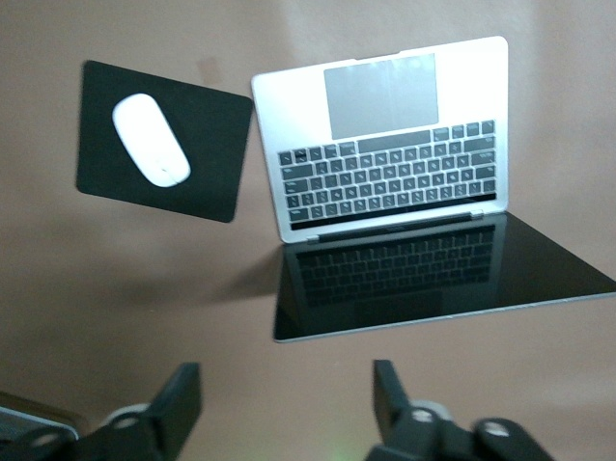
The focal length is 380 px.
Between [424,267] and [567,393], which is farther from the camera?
[567,393]

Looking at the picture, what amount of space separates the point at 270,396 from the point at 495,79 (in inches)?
21.08

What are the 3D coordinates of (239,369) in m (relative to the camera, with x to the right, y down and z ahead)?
(-0.102, 0.209, 0.557)

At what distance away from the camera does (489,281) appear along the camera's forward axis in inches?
13.84

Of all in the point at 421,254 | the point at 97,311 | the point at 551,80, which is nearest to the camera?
the point at 421,254

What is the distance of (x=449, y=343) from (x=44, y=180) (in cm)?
59.8

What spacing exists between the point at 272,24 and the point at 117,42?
182 millimetres

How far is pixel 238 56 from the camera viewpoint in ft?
1.447

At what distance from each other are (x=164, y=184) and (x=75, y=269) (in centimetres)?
18.4

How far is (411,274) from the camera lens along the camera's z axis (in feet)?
1.271

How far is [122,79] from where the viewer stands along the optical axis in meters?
0.446

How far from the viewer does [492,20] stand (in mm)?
432

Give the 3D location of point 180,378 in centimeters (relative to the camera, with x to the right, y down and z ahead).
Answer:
(-4.7, 5.5, 13.7)

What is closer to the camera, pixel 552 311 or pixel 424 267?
pixel 424 267

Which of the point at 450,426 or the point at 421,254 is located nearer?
the point at 450,426

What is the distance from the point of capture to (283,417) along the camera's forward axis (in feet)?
1.905

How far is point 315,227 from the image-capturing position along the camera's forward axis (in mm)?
495

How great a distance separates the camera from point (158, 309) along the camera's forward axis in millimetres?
529

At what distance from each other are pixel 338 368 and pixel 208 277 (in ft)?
0.777

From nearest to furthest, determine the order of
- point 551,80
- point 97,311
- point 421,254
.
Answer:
point 421,254
point 551,80
point 97,311

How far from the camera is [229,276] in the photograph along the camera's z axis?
0.517m

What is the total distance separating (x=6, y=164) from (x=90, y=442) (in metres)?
0.504

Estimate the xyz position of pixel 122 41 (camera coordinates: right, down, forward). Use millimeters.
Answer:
(-216, -220, 435)
